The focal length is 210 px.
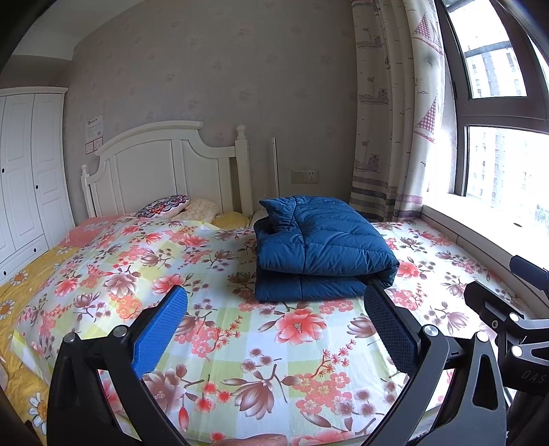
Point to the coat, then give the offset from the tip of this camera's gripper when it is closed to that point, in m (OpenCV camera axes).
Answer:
[319, 247], offset (0.073, 0.000, 0.204)

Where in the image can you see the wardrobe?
(23, 178)

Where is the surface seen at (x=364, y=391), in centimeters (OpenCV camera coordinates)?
(10.9, 19.9, 18.0)

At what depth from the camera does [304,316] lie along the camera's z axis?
32.3cm

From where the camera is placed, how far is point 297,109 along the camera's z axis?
1.18 m

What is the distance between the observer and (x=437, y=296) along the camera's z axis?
11.92 inches

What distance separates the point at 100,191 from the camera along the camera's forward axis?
1.31 meters

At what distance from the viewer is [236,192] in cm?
134.4

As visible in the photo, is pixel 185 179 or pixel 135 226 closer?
pixel 135 226

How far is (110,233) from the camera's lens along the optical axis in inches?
22.39

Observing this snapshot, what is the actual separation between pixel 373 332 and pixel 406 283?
0.15 m

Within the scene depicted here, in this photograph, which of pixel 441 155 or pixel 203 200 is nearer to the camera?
pixel 441 155

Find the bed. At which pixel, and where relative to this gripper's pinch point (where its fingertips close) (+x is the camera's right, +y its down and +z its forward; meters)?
[220,308], offset (-0.096, 0.114, 0.223)

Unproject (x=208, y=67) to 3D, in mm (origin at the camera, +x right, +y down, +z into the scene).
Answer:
(-430, -1041, 1060)

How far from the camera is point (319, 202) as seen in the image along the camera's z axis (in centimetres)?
50.9

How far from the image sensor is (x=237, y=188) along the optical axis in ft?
4.38

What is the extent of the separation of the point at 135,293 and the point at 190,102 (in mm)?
1263

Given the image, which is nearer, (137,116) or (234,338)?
(234,338)

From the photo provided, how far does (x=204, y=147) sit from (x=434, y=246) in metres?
1.30

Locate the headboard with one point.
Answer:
[164,164]

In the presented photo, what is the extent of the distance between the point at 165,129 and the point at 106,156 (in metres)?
0.60
